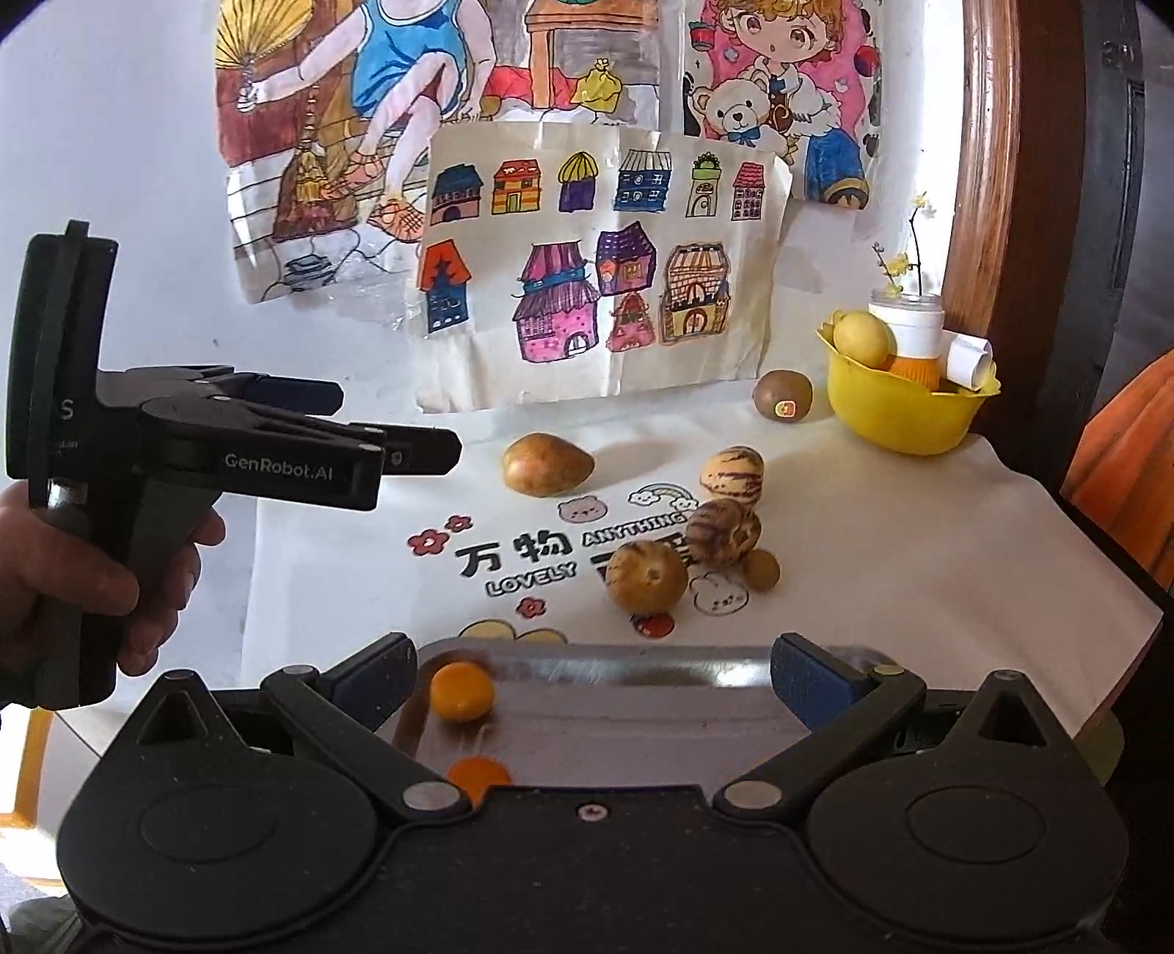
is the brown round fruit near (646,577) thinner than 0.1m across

Yes.

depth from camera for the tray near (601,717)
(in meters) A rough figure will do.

0.29m.

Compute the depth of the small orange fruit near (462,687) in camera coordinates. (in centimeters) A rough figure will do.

27cm.

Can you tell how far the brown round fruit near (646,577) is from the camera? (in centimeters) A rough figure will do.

33cm.

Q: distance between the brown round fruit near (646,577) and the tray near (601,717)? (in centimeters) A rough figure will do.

9cm.

